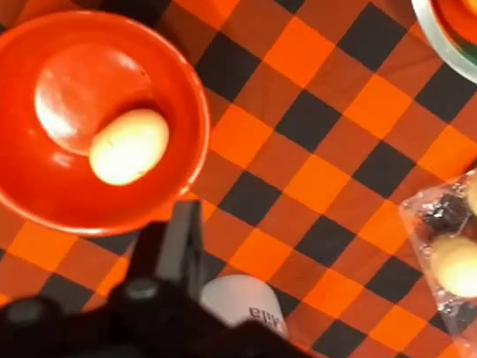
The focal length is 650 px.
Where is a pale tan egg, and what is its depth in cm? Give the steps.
Pixel: (129, 147)
Endpoints: (95, 175), (163, 119)
Size in the image = √((163 - 95)² + (175 - 119)²) = 88 px
Real size ≈ 6.3 cm
Depth = focal length × real size / size in the image = 650 × 6.3 / 88 = 46.5 cm
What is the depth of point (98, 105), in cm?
48.9
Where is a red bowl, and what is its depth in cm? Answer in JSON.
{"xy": [16, 131], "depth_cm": 47.7}
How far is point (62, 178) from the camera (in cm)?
49.1
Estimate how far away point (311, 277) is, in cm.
58.0
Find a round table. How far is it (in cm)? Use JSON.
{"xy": [347, 122], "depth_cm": 52.1}
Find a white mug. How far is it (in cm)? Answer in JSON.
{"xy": [241, 299], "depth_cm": 53.7}
